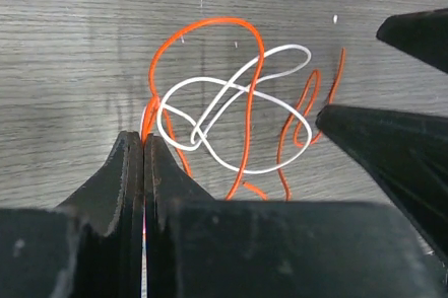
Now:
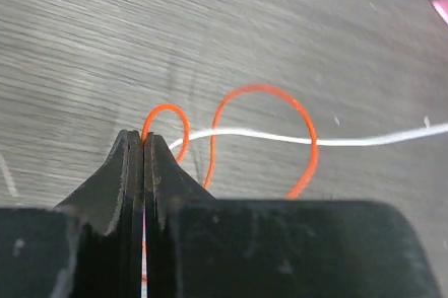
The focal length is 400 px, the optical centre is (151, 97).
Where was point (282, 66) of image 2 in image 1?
out of view
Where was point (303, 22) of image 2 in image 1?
out of view
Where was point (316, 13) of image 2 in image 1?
out of view
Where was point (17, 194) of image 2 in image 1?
out of view
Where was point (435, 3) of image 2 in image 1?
out of view
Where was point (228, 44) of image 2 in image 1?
out of view
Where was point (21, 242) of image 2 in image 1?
on the gripper
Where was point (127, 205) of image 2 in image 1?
on the gripper
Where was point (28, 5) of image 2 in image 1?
out of view
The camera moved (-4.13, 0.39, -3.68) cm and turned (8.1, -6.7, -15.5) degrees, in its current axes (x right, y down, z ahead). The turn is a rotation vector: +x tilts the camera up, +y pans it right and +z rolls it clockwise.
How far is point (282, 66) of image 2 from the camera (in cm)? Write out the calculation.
In image 1: out of view, so can't triangulate
Depth ~ 23.7 cm
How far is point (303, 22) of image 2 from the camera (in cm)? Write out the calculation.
In image 1: out of view, so can't triangulate
Depth ~ 23.9 cm
